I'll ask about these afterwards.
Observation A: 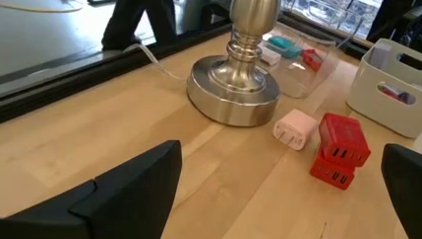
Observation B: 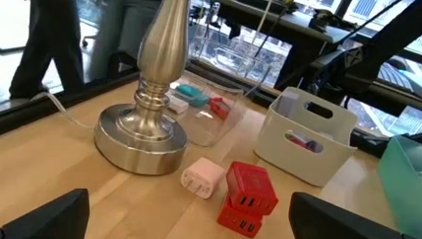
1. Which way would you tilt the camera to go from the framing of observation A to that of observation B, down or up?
up
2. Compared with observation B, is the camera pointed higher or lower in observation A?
lower
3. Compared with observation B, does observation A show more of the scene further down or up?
down
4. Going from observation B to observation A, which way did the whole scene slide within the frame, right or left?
right
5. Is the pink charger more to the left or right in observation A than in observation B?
right
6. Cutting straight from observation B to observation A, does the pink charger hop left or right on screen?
right
